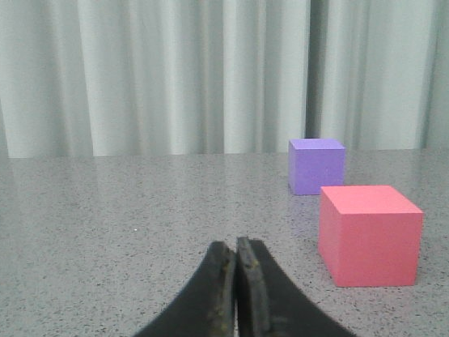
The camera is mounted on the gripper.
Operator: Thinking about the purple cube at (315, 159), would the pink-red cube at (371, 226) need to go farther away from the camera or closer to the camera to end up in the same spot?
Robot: farther
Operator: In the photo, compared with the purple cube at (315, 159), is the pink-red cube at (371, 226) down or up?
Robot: down
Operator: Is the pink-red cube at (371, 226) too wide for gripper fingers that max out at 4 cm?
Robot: Yep.
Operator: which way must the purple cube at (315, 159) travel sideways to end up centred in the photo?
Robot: left
